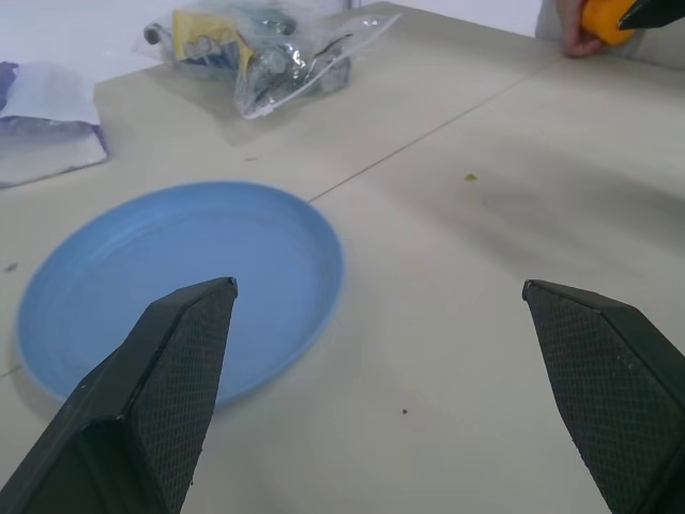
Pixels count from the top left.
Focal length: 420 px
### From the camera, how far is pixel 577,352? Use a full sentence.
The image puts pixel 577,352 at a depth of 8.1 cm.

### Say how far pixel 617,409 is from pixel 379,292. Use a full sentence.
The 3D distance between pixel 617,409 and pixel 379,292 comes to 20.6 cm.

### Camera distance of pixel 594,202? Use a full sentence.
Measured from the camera, pixel 594,202 is 34.4 cm away.

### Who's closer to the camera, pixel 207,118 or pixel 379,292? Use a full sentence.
Checking pixel 207,118 against pixel 379,292, the one with less depth is pixel 379,292.

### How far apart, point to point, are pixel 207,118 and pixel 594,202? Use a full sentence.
distance from pixel 207,118 to pixel 594,202 is roughly 39.9 cm

